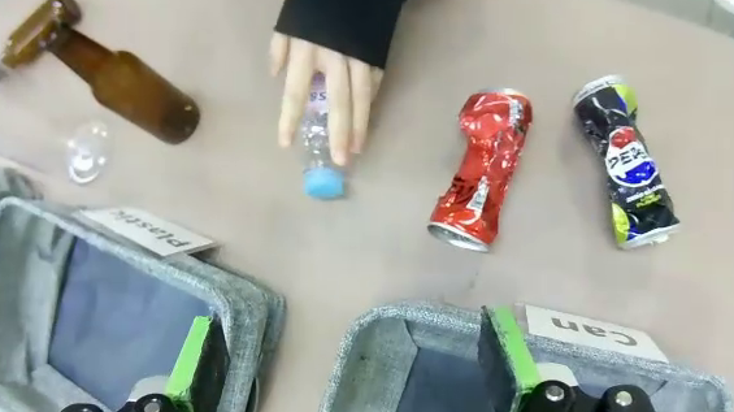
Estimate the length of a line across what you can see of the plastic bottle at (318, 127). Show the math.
Physical size ≈ 10.0 cm
Opposite edges: (313, 78), (326, 199)
Apparent size = √((326 - 313)² + (199 - 78)²) = 122 px
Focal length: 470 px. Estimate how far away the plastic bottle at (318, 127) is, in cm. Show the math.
Depth = focal length × physical size / apparent size = 470 × 10.0 / 122 = 38.5 cm
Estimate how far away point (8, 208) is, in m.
0.38
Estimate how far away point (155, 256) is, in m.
0.35
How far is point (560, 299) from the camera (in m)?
0.34
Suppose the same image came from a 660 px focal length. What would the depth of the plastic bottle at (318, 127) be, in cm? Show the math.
Depth = focal length × physical size / apparent size = 660 × 10.0 / 122 = 54.1 cm
